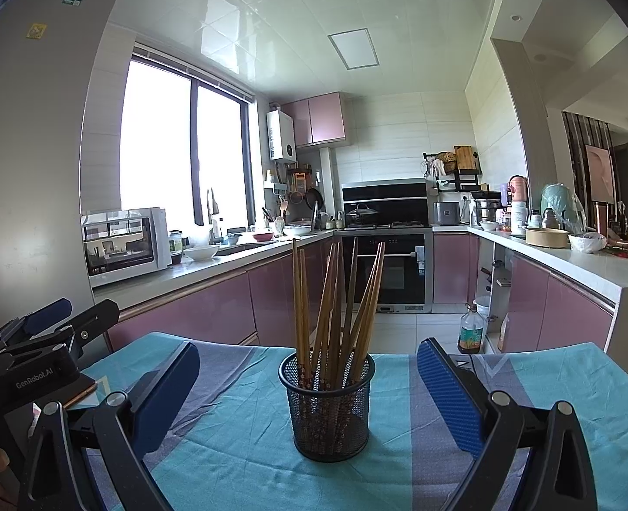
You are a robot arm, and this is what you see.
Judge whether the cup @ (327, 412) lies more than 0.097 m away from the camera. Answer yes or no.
yes
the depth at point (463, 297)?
2.1 m
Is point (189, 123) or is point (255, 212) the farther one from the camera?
point (255, 212)
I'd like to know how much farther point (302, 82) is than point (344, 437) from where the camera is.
2.0 m
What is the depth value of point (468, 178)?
2.3 m
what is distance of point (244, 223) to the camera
2.4 m
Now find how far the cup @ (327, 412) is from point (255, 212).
2.4 m
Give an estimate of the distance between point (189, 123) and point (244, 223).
1.1 m
